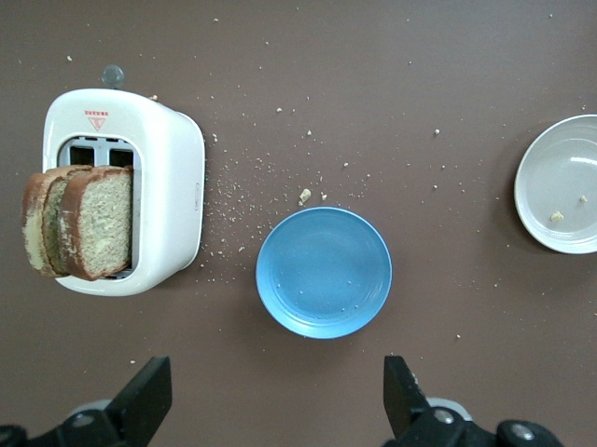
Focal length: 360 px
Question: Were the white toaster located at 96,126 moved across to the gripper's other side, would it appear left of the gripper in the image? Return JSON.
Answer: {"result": "no"}

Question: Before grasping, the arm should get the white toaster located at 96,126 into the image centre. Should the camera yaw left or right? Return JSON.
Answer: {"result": "left"}

